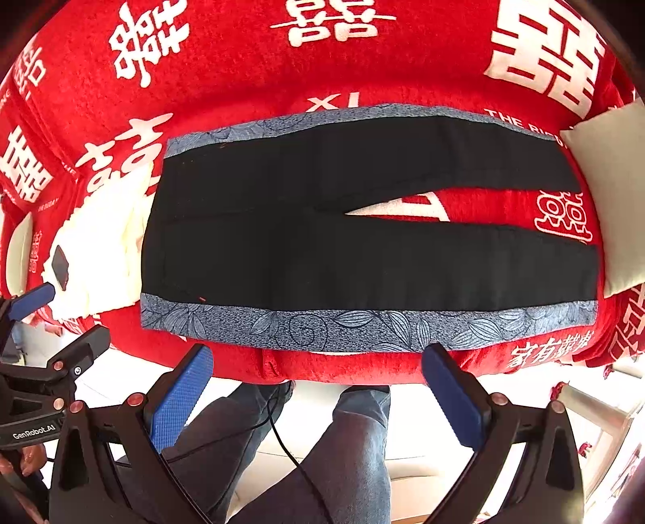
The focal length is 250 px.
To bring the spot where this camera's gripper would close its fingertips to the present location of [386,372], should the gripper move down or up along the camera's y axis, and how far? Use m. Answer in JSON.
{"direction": "down", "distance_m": 0.106}

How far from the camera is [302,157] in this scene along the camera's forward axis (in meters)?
0.346

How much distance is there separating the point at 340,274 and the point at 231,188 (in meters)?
0.215

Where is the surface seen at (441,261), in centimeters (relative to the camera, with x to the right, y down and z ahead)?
(15.3, -1.4, 27.9)

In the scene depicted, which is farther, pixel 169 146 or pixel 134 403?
pixel 169 146

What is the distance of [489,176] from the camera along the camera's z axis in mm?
288

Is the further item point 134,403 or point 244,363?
point 244,363

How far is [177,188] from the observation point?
1.183ft

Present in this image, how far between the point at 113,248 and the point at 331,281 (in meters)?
0.425

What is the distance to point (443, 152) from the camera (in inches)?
11.96

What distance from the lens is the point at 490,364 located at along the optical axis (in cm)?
28.8

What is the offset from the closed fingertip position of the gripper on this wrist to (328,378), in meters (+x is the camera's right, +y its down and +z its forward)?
(0.016, 0.121, 0.219)

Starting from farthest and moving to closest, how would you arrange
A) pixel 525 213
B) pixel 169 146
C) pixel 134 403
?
1. pixel 169 146
2. pixel 525 213
3. pixel 134 403

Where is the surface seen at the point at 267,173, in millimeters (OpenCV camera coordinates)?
(-75, -149, 349)

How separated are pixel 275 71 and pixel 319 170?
224 mm

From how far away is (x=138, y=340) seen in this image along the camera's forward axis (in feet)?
1.240

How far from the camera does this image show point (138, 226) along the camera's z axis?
365mm

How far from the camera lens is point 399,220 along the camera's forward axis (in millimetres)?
294

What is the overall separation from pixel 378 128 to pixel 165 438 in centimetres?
41.9

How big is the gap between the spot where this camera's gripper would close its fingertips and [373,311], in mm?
178

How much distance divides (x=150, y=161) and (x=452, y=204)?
0.568 metres

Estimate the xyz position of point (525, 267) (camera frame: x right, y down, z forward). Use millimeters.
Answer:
(295, -8, 260)

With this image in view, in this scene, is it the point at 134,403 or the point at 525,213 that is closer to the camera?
the point at 134,403

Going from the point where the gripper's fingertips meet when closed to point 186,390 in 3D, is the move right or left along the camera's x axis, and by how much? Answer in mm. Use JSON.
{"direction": "left", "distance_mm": 57}

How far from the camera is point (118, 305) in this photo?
14.21 inches

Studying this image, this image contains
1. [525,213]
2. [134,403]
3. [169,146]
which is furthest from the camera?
[169,146]

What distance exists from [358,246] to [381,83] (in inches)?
13.06
